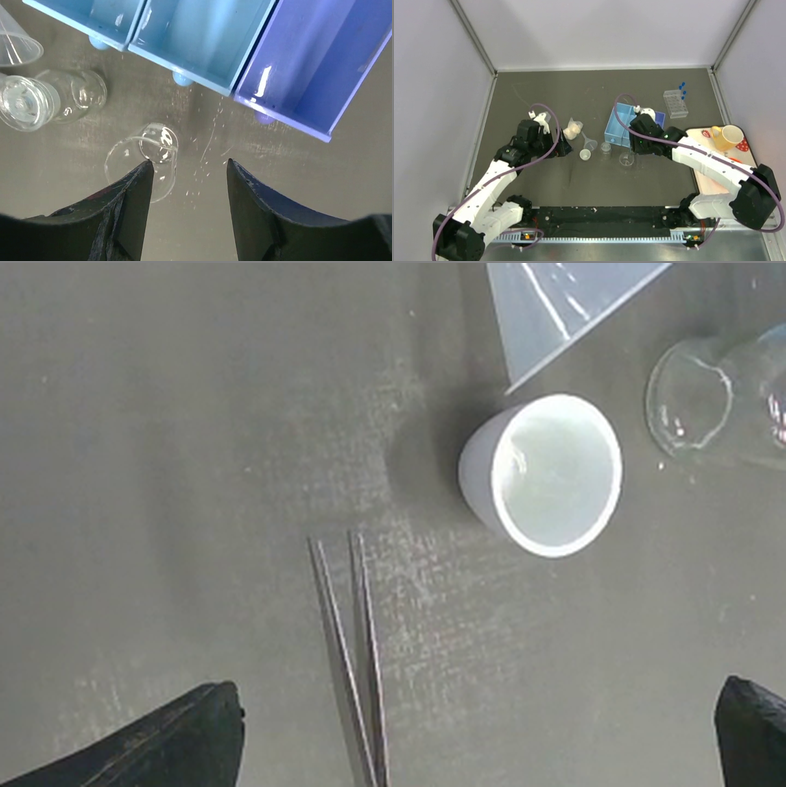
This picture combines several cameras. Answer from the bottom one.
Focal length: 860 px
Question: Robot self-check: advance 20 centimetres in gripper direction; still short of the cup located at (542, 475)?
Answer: No

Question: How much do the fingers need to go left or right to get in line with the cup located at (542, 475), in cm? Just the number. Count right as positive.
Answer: 2.1

